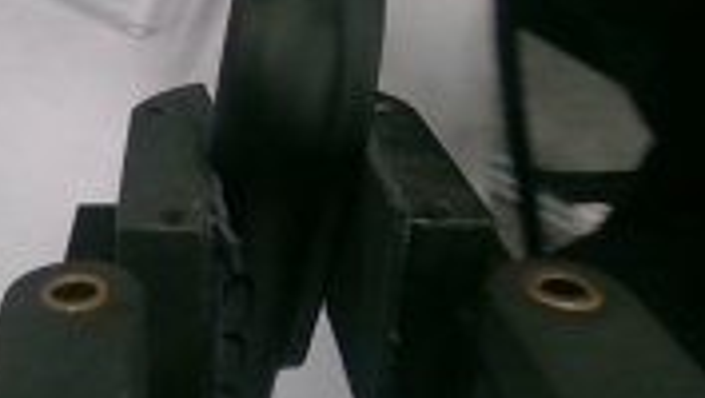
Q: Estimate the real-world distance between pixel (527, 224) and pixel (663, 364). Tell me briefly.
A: Just about 318 mm.
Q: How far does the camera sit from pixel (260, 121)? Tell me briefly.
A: It's 85 mm away.
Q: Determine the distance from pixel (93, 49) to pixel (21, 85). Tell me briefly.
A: It's about 36 mm.
